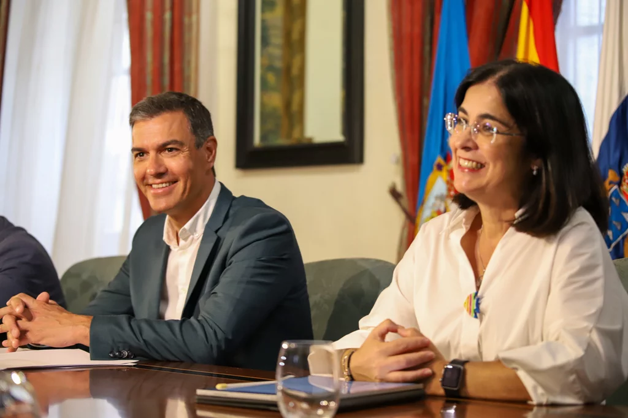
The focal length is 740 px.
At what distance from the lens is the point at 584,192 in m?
1.70

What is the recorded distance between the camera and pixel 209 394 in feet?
4.16

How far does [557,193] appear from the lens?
1.67m

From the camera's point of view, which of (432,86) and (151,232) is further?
(432,86)

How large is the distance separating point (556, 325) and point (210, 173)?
1394 mm

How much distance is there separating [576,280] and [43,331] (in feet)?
4.62

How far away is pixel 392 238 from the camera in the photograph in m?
3.77

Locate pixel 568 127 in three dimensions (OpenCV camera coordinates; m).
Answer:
(0.59, -0.19, 1.70)

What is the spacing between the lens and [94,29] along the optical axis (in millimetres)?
4887

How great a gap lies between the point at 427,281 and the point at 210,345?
0.61 metres

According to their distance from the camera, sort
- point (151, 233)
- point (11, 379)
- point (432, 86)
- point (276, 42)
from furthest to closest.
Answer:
point (276, 42) → point (432, 86) → point (151, 233) → point (11, 379)

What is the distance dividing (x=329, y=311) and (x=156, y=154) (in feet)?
2.67

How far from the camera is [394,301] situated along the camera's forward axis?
6.24 ft

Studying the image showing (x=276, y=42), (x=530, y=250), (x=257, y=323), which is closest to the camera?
(x=530, y=250)

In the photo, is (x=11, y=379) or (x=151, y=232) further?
(x=151, y=232)

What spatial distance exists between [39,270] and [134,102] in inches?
81.4

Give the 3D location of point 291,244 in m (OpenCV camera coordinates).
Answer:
(-0.07, 0.11, 2.30)

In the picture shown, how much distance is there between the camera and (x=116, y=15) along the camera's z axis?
15.8ft

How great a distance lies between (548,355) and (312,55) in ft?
9.42

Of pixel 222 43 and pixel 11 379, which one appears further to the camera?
pixel 222 43

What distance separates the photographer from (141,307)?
2416mm

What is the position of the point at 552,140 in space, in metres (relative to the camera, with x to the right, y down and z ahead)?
(0.55, -0.16, 1.69)

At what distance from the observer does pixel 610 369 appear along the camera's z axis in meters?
1.48
